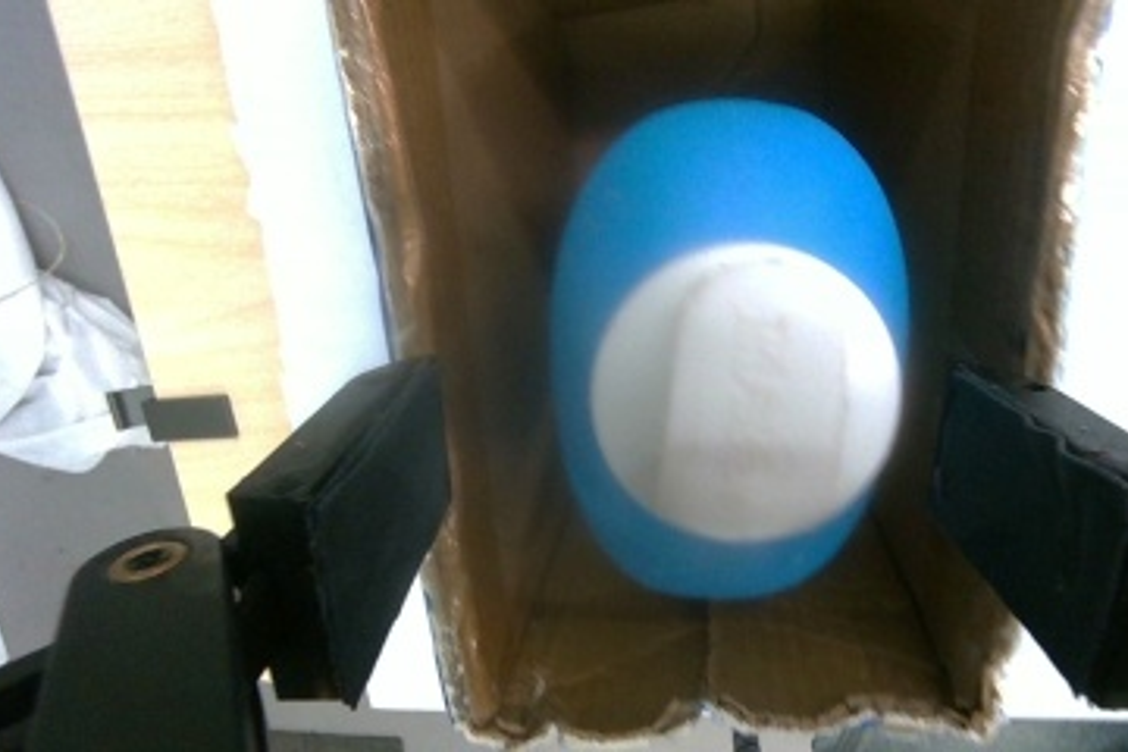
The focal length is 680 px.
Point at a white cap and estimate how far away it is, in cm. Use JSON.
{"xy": [747, 377], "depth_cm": 7.5}
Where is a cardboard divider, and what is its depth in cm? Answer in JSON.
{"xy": [496, 86], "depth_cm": 15.3}
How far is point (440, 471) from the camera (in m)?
0.093
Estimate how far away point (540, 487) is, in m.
0.170
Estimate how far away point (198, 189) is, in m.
0.290
